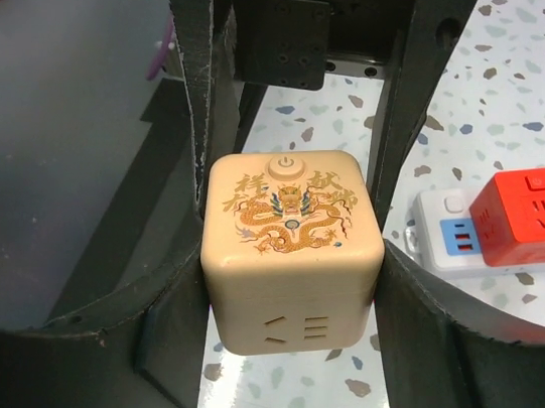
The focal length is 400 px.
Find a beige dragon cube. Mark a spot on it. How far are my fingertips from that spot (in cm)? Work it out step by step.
Where the fingertips would meet: pixel (293, 248), depth ~ 14.9 cm
Beige dragon cube: pixel (292, 242), depth ~ 11.6 cm
Ahead = object depth - fingertip depth = 11.6 - 14.9 = -3.3 cm
Right of the fingertips ~ 0.0 cm
Down from the fingertips ~ -0.6 cm
Total distance = sqrt(ahead**2 + right**2 + down**2) = sqrt((-3.3)**2 + 0.0**2 + (-0.6)**2) = 3.4 cm
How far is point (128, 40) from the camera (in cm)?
51.8
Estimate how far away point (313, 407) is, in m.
0.315
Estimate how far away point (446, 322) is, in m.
0.071
